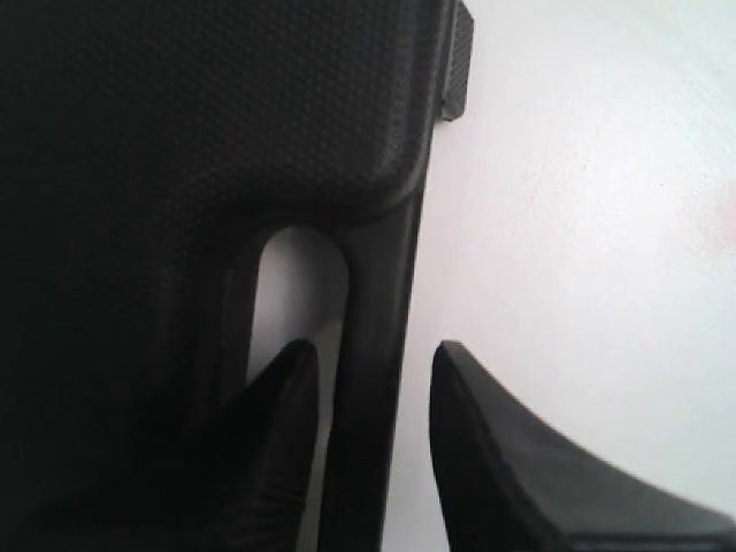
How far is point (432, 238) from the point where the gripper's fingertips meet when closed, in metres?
0.054

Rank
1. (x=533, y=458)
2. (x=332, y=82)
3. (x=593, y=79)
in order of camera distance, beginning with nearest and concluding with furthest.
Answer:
(x=533, y=458) < (x=332, y=82) < (x=593, y=79)

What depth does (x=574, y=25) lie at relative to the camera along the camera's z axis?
151mm

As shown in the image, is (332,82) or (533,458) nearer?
(533,458)

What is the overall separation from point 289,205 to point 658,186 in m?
0.104

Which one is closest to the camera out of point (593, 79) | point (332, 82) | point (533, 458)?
point (533, 458)

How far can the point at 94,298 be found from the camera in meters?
0.103

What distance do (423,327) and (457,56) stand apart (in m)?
0.071

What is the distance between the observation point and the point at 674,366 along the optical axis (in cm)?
15.4

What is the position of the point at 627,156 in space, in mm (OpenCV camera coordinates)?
(69, -25, 152)

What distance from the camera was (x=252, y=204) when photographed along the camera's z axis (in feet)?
0.340

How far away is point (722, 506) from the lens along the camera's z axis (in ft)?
0.509

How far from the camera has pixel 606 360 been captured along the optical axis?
6.10 inches

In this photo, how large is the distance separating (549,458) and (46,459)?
0.290ft

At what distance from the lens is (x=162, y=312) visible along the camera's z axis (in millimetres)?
104

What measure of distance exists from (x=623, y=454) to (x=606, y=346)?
30 mm

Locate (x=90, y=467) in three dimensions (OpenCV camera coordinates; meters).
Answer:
(-0.050, 0.039, 0.104)

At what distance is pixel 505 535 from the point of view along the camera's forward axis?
0.063 metres

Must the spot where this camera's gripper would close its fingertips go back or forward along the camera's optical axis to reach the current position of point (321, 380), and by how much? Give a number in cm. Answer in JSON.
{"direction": "forward", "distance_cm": 3.7}

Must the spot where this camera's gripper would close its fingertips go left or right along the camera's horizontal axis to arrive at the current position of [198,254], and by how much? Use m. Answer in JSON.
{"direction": "left", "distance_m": 0.033}

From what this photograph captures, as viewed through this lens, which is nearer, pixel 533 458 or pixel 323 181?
pixel 533 458

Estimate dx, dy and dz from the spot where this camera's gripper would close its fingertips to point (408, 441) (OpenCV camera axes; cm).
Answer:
(1.0, 1.9, 3.8)

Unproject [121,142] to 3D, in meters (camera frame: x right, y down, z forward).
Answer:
(-0.043, -0.020, 0.101)

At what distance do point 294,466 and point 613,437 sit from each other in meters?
0.102

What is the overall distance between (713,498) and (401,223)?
121 mm

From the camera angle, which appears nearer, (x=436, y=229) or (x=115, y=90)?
(x=115, y=90)

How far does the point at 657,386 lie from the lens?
0.508ft
